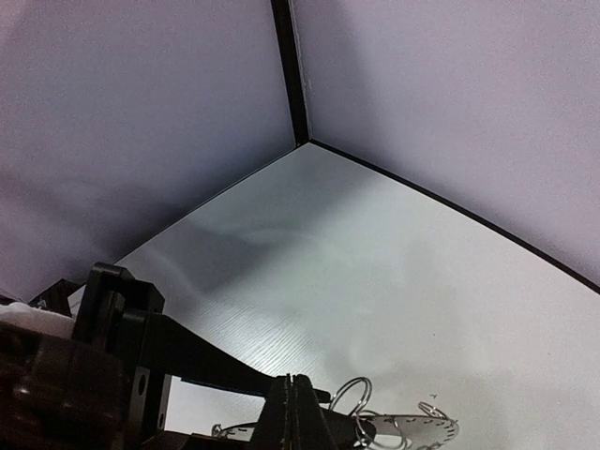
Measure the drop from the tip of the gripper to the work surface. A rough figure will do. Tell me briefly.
I'd estimate 12 in.

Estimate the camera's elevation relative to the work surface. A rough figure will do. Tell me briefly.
It's 16 in up.

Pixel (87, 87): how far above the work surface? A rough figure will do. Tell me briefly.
It's 13 in up.

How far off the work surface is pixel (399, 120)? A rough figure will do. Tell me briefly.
Its height is 5 in.

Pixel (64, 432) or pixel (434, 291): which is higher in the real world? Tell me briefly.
It's pixel (64, 432).

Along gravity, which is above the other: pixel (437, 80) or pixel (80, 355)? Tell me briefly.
It's pixel (80, 355).

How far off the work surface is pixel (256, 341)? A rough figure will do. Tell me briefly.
It's 0 in up.

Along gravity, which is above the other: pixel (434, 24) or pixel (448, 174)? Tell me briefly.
It's pixel (434, 24).

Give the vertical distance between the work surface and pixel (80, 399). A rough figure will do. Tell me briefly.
Its height is 13 in.

